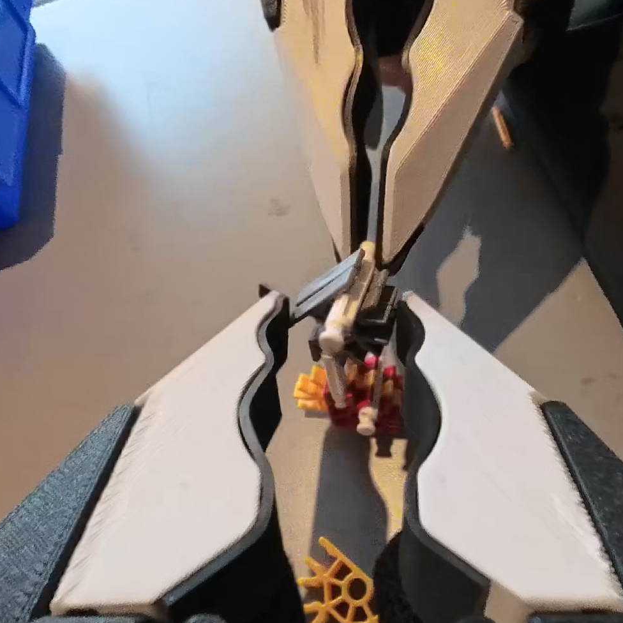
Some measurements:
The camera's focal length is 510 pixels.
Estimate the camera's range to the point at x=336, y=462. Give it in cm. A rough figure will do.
18 cm

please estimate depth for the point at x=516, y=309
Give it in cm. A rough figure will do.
19 cm

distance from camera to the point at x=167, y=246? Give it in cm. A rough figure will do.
26 cm

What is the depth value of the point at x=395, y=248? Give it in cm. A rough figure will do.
13 cm

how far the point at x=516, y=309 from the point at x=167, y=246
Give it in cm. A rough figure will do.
16 cm

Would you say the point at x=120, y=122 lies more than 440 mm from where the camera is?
Nope

